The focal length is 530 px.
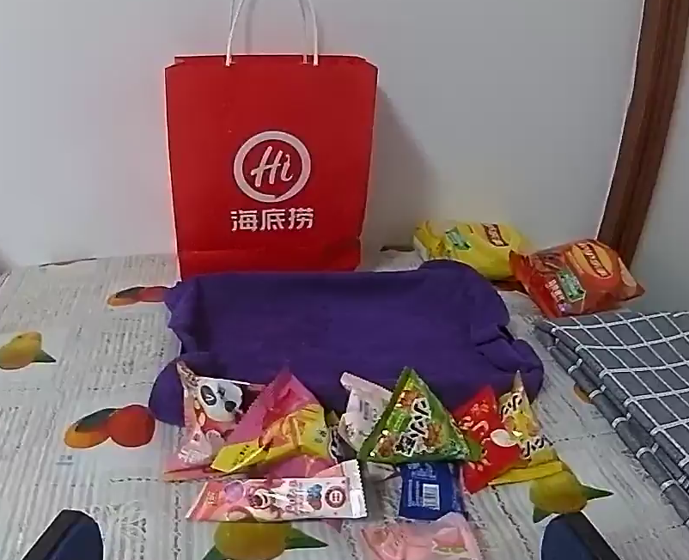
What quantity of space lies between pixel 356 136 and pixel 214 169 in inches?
6.28

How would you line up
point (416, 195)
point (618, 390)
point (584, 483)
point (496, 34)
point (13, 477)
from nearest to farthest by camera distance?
point (13, 477)
point (584, 483)
point (618, 390)
point (496, 34)
point (416, 195)

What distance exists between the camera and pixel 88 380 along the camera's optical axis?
0.46 metres

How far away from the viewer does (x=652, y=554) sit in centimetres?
31.8

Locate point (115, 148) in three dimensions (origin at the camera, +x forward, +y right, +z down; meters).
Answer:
(0.632, -0.293, -0.181)

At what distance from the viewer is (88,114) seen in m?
0.60

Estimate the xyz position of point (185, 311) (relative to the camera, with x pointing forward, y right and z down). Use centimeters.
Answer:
(51.5, -16.0, 2.9)

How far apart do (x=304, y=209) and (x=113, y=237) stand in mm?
286

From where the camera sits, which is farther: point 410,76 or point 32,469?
point 410,76

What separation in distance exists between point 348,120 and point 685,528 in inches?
20.50

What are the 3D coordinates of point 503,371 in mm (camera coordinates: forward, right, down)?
(499, 157, 87)

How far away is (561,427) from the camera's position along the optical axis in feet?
1.48

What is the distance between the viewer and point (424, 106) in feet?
2.29

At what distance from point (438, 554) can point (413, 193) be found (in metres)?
0.55

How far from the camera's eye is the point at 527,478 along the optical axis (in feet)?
1.28

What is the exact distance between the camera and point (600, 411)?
1.542ft

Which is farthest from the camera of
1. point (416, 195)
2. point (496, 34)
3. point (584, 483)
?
point (416, 195)

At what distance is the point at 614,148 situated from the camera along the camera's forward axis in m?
0.79

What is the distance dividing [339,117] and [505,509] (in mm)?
423

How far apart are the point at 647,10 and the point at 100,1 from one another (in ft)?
2.55

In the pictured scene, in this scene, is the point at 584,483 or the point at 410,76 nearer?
the point at 584,483

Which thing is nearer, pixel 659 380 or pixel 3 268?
pixel 659 380

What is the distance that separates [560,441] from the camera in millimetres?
432
